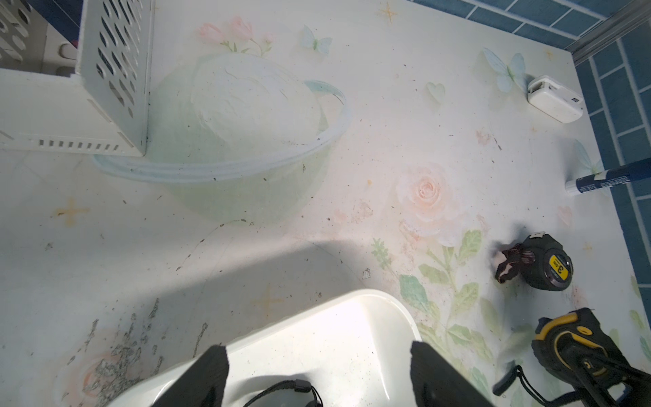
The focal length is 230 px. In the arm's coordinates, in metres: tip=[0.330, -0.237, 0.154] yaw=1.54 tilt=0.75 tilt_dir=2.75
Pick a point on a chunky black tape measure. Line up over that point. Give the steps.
Chunky black tape measure: at (536, 259)
Going straight down, the gripper lands at: (273, 304)
Error right in the image ≈ 0.333 m
Error up in the image ≈ 0.044 m
Image right, in the arm's axes = (cos(yaw), sin(yaw)) = (cos(1.54), sin(1.54)) = (0.031, 1.000)
Image up, in the arm's axes = (-sin(yaw), cos(yaw)) = (-1.000, 0.031)
Move = error right · image right + error up · image up = 0.333 · (0.031, 1.000) + 0.044 · (-1.000, 0.031) = (-0.034, 0.334) m
Target = tip + move = (0.330, -0.237) + (-0.034, 0.334) = (0.296, 0.097) m
Length of the move = √((-0.034)² + 0.334²) = 0.336 m
Lined up before the move (within 0.02 m)? 0.336 ≥ 0.02, so no
